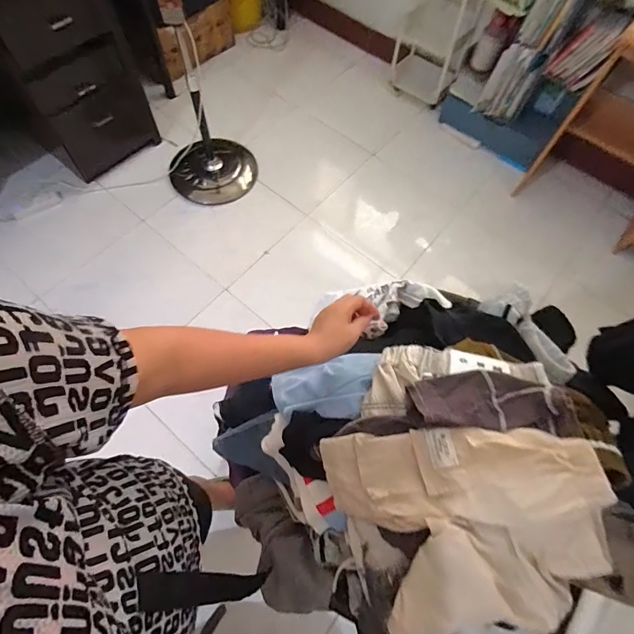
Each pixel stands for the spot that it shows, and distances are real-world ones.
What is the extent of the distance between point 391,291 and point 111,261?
140.2cm

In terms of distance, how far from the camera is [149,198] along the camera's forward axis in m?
1.636

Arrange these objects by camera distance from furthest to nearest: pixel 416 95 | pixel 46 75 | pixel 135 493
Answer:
pixel 416 95
pixel 46 75
pixel 135 493

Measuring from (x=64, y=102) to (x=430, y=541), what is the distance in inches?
59.98

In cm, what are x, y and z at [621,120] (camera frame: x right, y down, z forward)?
(111.1, -71.8, 140.5)

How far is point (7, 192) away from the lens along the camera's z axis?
5.052 ft

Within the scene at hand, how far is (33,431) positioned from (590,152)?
6.499 feet

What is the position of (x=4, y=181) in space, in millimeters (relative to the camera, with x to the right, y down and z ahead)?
(-1250, -542, 1514)

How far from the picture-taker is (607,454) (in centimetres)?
52.6

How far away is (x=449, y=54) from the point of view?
5.630ft

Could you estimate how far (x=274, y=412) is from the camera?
2.382 ft

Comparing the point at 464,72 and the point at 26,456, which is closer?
the point at 26,456

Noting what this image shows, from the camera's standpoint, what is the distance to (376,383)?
60.2 cm

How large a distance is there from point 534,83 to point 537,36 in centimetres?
17.2

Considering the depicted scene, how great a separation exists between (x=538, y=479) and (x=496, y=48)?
1.763 metres

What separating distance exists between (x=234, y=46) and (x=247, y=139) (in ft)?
1.748

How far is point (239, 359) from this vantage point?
485 millimetres

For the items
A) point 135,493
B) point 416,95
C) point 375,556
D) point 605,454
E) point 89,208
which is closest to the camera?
point 135,493

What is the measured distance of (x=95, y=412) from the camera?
28.5 centimetres

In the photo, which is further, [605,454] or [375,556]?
[375,556]

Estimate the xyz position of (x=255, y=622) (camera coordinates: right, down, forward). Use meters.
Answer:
(-0.168, 0.829, 1.078)

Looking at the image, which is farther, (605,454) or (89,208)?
(89,208)

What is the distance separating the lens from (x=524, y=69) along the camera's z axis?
150.9cm
